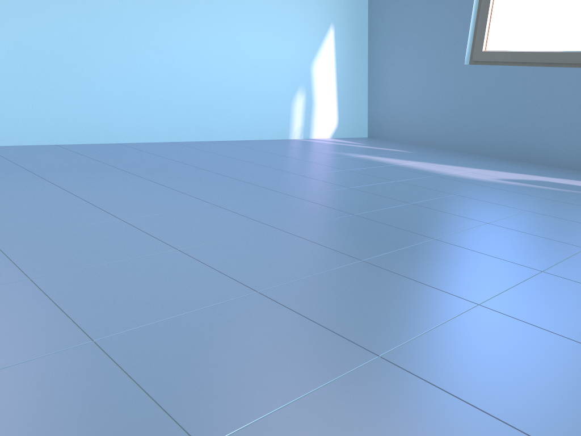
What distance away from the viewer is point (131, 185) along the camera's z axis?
2.17 metres

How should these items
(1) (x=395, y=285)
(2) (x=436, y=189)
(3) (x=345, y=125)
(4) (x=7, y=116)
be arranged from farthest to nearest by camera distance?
(3) (x=345, y=125) → (4) (x=7, y=116) → (2) (x=436, y=189) → (1) (x=395, y=285)

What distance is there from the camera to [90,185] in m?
2.10

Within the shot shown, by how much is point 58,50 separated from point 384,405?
9.77ft

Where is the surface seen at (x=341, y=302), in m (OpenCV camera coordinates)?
(0.12, 0.19, 1.15)

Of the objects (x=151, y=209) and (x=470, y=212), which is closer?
(x=151, y=209)

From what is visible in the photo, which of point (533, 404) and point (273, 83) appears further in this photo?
point (273, 83)

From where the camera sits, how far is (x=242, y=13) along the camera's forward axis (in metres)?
3.78

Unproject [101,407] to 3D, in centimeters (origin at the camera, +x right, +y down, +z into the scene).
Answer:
(-28, 28, 74)

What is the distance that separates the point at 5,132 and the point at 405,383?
2882 mm

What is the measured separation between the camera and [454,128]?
14.1 ft

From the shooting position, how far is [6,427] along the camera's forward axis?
26.9 inches

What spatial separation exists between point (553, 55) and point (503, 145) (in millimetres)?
727

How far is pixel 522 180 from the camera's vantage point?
305 centimetres

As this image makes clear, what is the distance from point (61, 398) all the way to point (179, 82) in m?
3.08

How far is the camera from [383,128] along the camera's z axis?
481 cm

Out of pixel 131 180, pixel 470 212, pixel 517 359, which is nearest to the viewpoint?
pixel 517 359

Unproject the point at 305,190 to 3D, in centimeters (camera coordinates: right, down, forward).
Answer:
(7, -13, 232)

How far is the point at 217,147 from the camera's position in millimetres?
3485

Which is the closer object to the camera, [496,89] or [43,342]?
[43,342]

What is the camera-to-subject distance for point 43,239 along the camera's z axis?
1419 mm

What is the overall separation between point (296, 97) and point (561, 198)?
2347 mm

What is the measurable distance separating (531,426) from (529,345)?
28 cm
